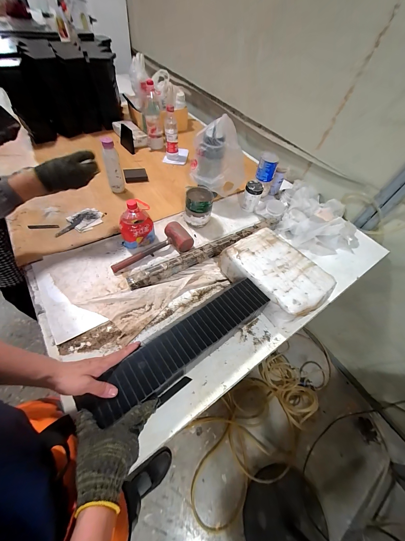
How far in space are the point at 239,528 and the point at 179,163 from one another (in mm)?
1692

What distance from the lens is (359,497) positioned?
3.293 ft

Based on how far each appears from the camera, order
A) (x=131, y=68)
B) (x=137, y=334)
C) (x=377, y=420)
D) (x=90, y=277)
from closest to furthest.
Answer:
(x=137, y=334)
(x=90, y=277)
(x=131, y=68)
(x=377, y=420)

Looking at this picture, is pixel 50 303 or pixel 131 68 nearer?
pixel 50 303

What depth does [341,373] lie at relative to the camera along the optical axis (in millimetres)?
1313

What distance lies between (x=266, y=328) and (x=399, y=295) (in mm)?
723

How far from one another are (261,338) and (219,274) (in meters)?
0.233

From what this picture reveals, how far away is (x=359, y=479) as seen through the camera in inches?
41.14

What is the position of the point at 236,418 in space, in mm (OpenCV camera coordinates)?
(181, 799, 1122)

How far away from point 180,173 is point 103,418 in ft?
3.158

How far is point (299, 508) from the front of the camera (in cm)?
92.8

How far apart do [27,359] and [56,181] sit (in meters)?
0.467

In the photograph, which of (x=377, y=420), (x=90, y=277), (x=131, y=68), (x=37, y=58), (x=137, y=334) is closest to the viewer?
(x=137, y=334)

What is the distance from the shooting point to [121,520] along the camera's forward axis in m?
0.428

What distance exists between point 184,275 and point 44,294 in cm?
39.9

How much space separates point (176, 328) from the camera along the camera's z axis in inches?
18.84

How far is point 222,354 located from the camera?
1.798 feet

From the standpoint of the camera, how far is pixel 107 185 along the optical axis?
831 mm

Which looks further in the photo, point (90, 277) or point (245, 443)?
point (245, 443)

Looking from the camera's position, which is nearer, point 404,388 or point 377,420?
point 404,388

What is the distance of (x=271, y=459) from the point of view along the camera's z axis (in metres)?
1.044

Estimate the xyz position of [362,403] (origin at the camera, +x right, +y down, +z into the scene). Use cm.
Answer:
(87.1, 72.1, 113.3)

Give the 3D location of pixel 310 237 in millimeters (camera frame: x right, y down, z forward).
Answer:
(406, -125, 782)
